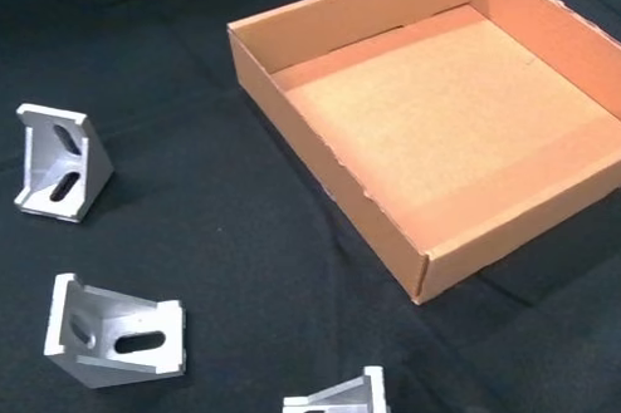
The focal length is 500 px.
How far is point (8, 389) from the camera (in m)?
0.21
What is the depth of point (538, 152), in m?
0.30
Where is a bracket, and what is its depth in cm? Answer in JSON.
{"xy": [67, 163], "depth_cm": 27.1}
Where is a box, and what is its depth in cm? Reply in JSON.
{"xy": [461, 111], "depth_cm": 32.1}
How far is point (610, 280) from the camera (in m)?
0.26
